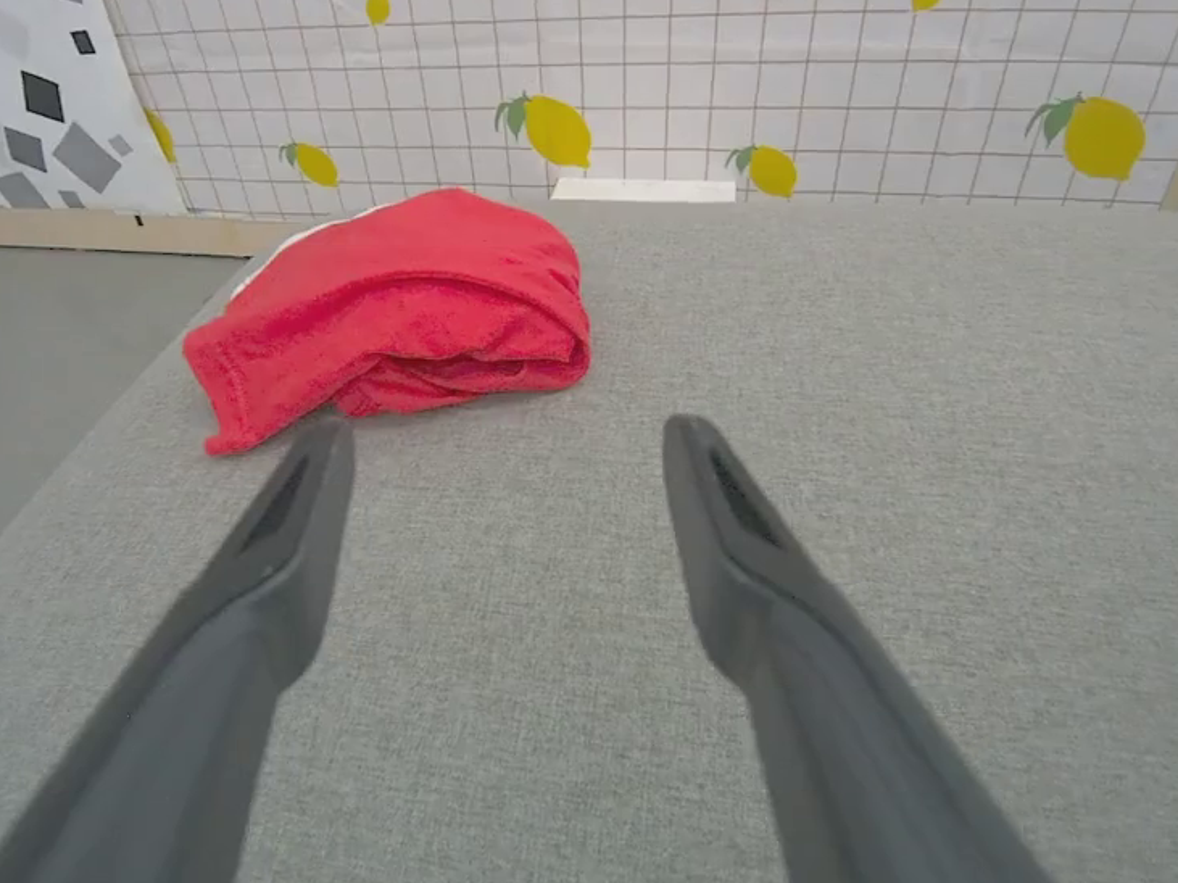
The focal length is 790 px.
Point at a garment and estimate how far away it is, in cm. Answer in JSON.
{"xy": [413, 313], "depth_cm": 31.0}
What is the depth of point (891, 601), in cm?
23.8
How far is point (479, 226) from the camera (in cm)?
34.7
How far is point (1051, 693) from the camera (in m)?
0.211
